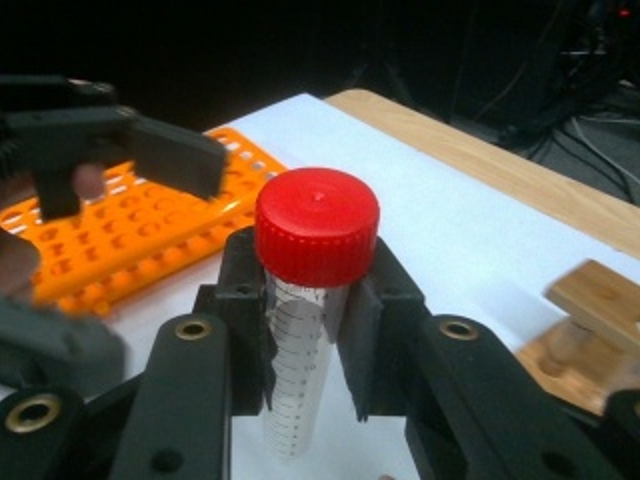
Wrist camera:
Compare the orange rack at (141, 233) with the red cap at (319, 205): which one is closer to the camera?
Looks like the red cap.

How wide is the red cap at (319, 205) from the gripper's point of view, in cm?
About 1.7 cm.

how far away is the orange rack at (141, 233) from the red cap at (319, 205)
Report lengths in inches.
It comes to 11.5 in.

